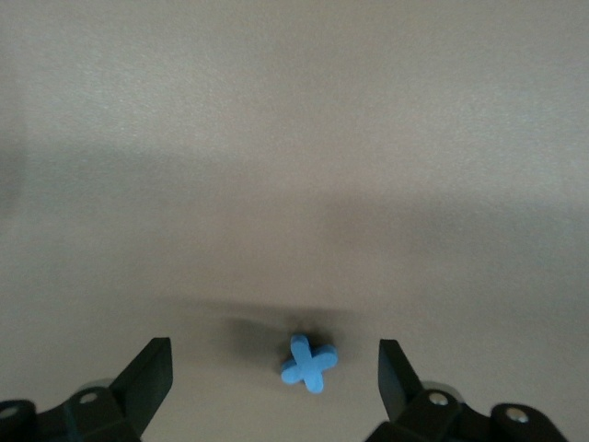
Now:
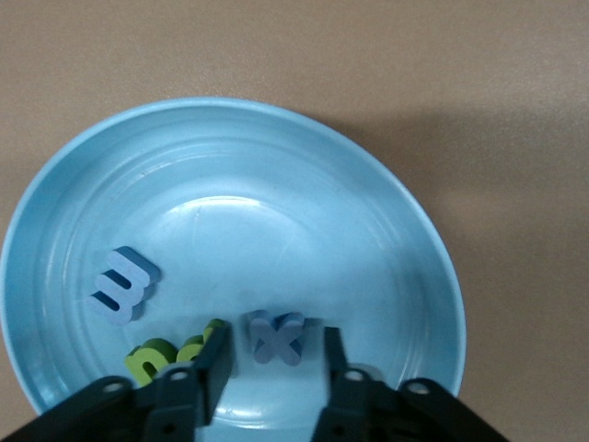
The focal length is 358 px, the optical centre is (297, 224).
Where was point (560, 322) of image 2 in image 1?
[39, 180]
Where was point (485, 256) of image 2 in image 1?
out of view
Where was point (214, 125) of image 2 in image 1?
out of view
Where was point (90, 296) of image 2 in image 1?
out of view
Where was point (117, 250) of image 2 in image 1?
out of view
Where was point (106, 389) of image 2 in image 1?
on the gripper
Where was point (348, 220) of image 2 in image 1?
out of view
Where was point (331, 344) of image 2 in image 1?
on the gripper
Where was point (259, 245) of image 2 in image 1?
out of view
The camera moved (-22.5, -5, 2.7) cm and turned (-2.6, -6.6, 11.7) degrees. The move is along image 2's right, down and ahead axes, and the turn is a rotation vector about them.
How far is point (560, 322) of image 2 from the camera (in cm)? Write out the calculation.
Same point in image 1: (39, 180)
Lens distortion: small
With the camera's turn undone = (39, 180) rotated by (2.6, 6.6, -11.7) degrees = (91, 213)
Shift in x = 91 − 560 = -469 px
Pixels from centre = 91 − 297 = -206 px
Depth = (focal length × move right − pixels from centre × move ahead) / shift = (358 × (-22.5) − (-206) × 2.7) / (-469) = (-8055 − (-556.2)) / (-469) = -7498.8 / (-469) = 16.0 cm
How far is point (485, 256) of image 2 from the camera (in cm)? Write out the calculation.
Same point in image 1: out of view, so can't triangulate
Depth ≈ 15.5 cm
